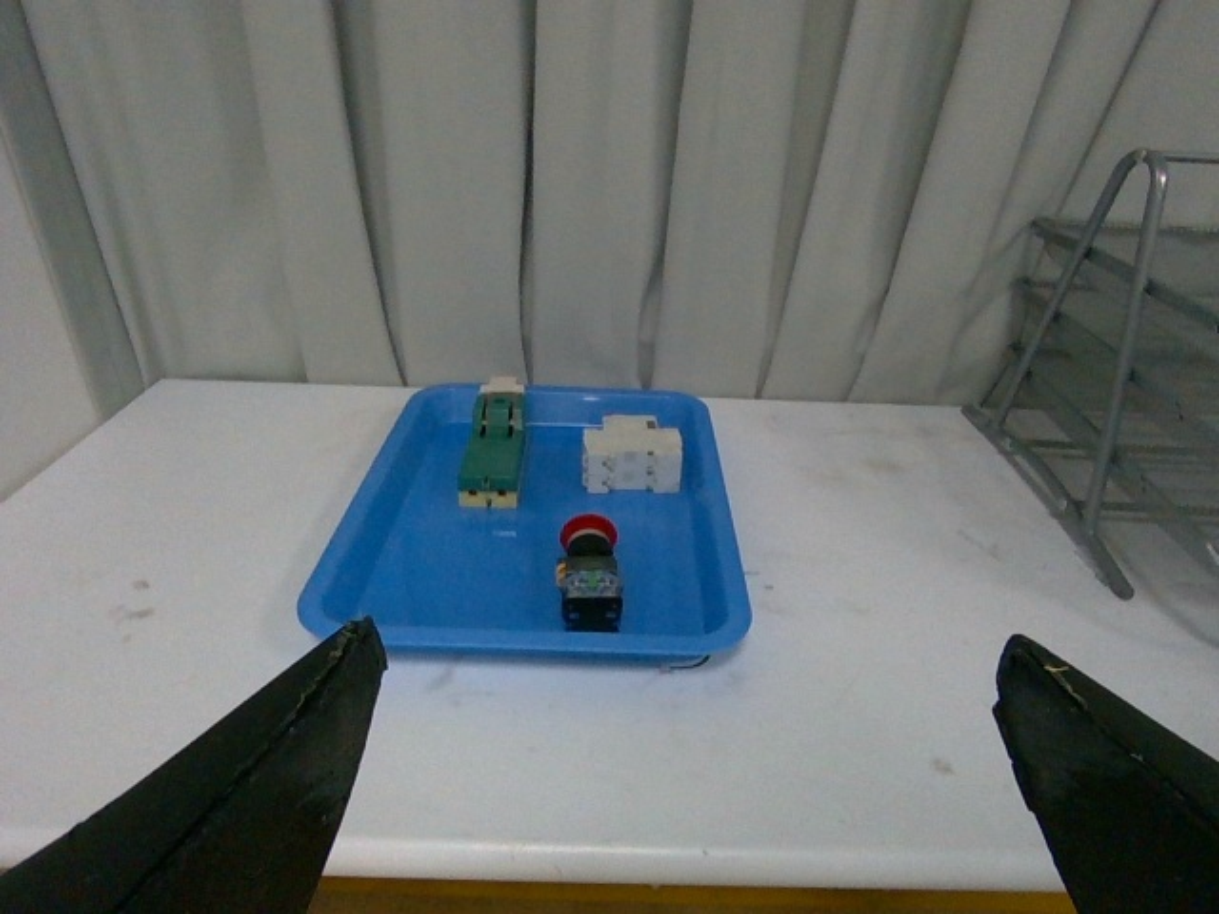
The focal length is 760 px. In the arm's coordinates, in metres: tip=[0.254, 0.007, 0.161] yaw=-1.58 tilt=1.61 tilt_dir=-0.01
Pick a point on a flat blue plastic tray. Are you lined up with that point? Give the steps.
Flat blue plastic tray: pixel (421, 574)
Spot straight below the gripper: below the picture
Offset right in the picture ≈ -0.124 m
Offset up in the picture ≈ 0.333 m
Picture right, in the arm's axes = (cos(yaw), sin(yaw)) = (cos(-1.58), sin(-1.58)) = (-0.009, -1.000)
Picture up, in the arm's axes = (-sin(yaw), cos(yaw)) = (1.000, -0.009)
Move = offset right × picture right + offset up × picture up = -0.124 × (-0.009, -1.000) + 0.333 × (1.000, -0.009) = (0.334, 0.121) m
Target = tip + move = (0.254, 0.007) + (0.334, 0.121) = (0.588, 0.128) m
Length of the move = √(0.334² + 0.121²) = 0.355 m
Lined up (within 0.02 m)? 0.355 ≥ 0.02, so no
